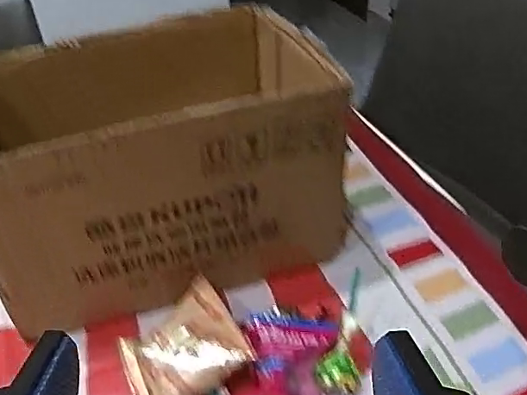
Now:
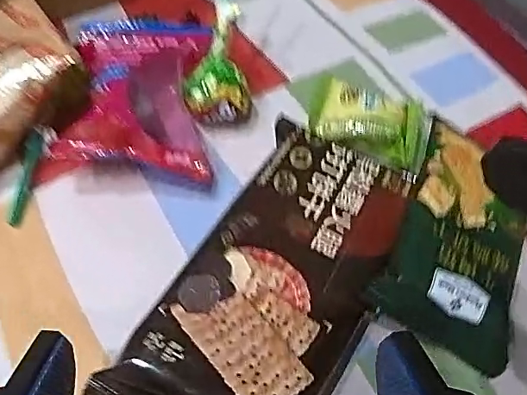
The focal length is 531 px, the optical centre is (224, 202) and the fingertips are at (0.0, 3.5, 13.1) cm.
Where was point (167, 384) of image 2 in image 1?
out of view
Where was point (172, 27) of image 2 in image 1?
[311, 322]
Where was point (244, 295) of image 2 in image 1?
out of view
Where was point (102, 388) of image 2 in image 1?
out of view
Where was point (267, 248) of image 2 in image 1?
out of view
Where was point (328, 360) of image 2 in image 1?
out of view
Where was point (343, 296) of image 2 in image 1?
out of view
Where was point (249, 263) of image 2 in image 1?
out of view
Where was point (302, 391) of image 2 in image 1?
out of view
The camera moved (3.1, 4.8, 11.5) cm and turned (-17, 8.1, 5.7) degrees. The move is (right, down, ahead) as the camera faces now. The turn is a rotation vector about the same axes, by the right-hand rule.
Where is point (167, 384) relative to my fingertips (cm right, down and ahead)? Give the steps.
In image 1: out of view, so can't triangulate
Depth by eye ~ 13.9 cm
Right of the camera ~ -1.6 cm
Down from the camera ~ 5.0 cm
Offset = (right, down, depth) - fingertips = (-1.6, 5.0, 13.9) - (0.0, 3.5, 13.1) = (-1.6, 1.5, 0.8) cm
If I closed now, would that point be between the fingertips? maybe
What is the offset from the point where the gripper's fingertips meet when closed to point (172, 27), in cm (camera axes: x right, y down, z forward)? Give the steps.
In image 1: (311, 322)
Lens distortion: too large to triangulate
Depth by eye ~ 21.2 cm
Right of the camera ~ -2.1 cm
Down from the camera ~ -7.3 cm
Offset = (right, down, depth) - fingertips = (-2.1, -7.3, 21.2) - (0.0, 3.5, 13.1) = (-2.1, -10.8, 8.1) cm
If I closed now, would that point be between the fingertips? no
